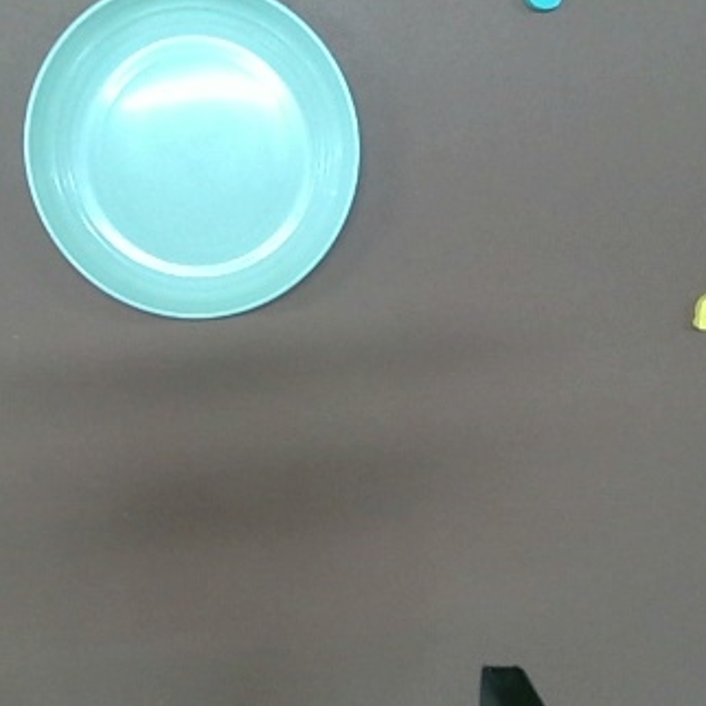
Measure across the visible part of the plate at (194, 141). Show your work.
Real size ~ 19.6 cm
Opposite edges: (25, 146), (358, 146)
Size in pixels = 358 - 25 = 333 px
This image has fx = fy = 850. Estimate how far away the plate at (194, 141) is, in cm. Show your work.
Distance = focal length * real size / size in pixels = 850 * 19.6 / 333 = 50.0 cm
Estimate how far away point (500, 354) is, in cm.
56.2
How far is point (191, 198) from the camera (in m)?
0.523
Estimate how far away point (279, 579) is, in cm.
58.9
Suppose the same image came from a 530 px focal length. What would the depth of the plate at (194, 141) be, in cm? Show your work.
Distance = focal length * real size / size in pixels = 530 * 19.6 / 333 = 31.2 cm
